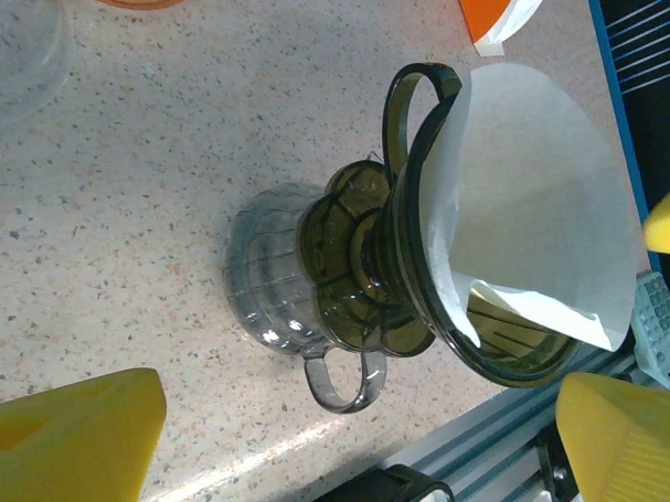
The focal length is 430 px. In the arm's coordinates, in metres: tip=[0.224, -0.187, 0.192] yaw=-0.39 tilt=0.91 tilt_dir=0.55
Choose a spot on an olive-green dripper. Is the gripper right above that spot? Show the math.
Olive-green dripper: pixel (442, 326)
Where the gripper would land: (162, 355)
Offset right in the picture ~ 0.035 m
Offset up in the picture ~ 0.015 m
Picture right, in the arm's axes = (cos(yaw), sin(yaw)) = (cos(-0.39), sin(-0.39)) = (0.925, -0.380)
Picture up, in the arm's axes = (-sin(yaw), cos(yaw)) = (0.380, 0.925)
Move = offset right * picture right + offset up * picture up = 0.035 * (0.925, -0.380) + 0.015 * (0.380, 0.925) = (0.038, 0.001) m
New position = tip + move = (0.224, -0.187) + (0.038, 0.001) = (0.262, -0.186) m
Length of the move = sqrt(0.038**2 + 0.001**2) = 0.038 m
Lined up (within 0.02 m)? 0.038 >= 0.02, so no
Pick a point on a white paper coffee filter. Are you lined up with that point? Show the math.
White paper coffee filter: pixel (530, 215)
Where the gripper would land: (162, 355)
Offset right in the picture ~ 0.105 m
Offset up in the picture ~ 0.061 m
Picture right, in the arm's axes = (cos(yaw), sin(yaw)) = (cos(-0.39), sin(-0.39)) = (0.925, -0.380)
Picture up, in the arm's axes = (-sin(yaw), cos(yaw)) = (0.380, 0.925)
Move = offset right * picture right + offset up * picture up = 0.105 * (0.925, -0.380) + 0.061 * (0.380, 0.925) = (0.120, 0.017) m
New position = tip + move = (0.224, -0.187) + (0.120, 0.017) = (0.344, -0.170) m
Length of the move = sqrt(0.120**2 + 0.017**2) = 0.121 m
Lined up (within 0.02 m)? 0.121 >= 0.02, so no
